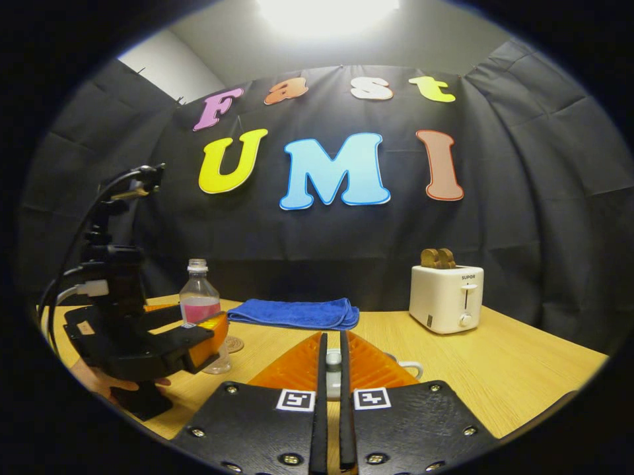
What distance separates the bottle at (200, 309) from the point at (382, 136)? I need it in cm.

About 75.1cm apart.

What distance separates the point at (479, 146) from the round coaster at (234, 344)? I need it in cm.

About 103.9cm apart.

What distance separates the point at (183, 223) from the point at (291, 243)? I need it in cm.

About 43.4cm apart.

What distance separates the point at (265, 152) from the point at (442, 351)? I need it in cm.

About 84.2cm apart.

